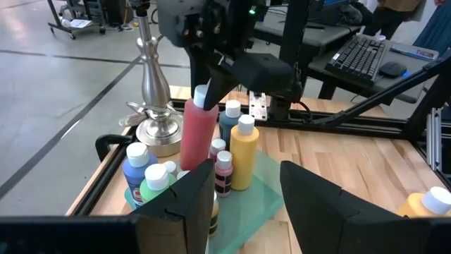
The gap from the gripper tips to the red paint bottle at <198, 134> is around twenty-four centimetres.
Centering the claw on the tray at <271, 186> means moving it eight centimetres right and twenty-two centimetres down.
